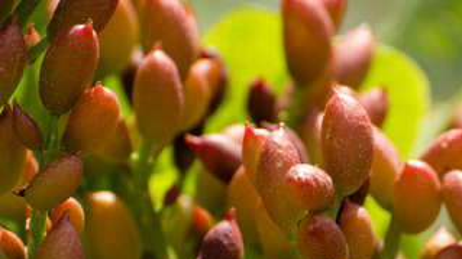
1. How much distance separates the camera from the green leaf at pixel [265, 60] in m? Tell me briefly.
From the lens, the green leaf at pixel [265, 60] is about 0.408 m away.
